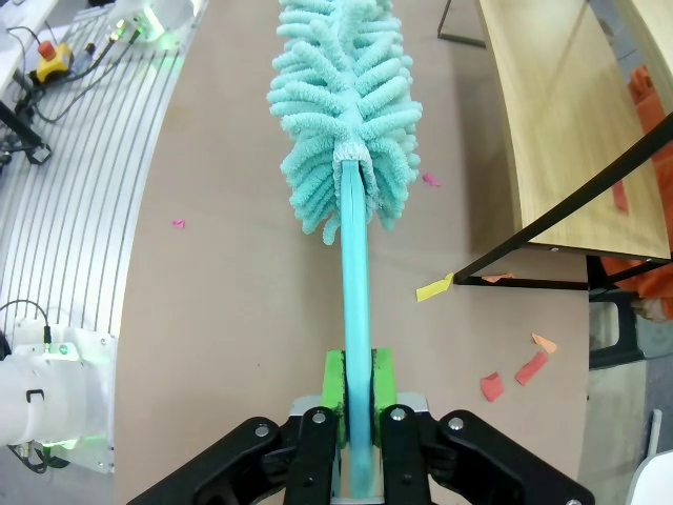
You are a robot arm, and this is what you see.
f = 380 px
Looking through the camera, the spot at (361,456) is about 0.126 m away.
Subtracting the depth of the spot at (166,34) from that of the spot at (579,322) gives -0.298 m.
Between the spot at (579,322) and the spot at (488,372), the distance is 0.132 m.
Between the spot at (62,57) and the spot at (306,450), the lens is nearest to the spot at (306,450).
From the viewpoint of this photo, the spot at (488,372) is 0.384 m away.
